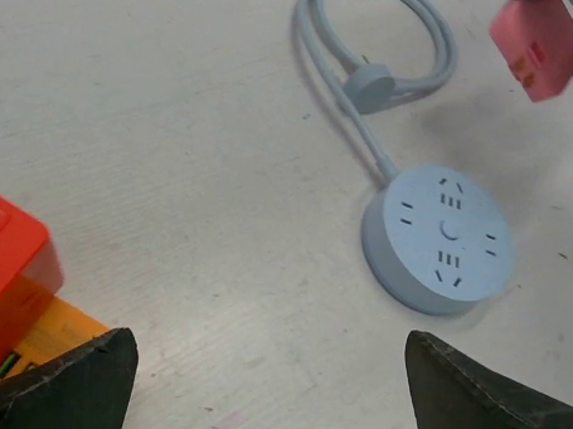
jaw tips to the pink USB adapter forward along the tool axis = 235 millimetres.
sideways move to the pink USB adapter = Right 159 millimetres.
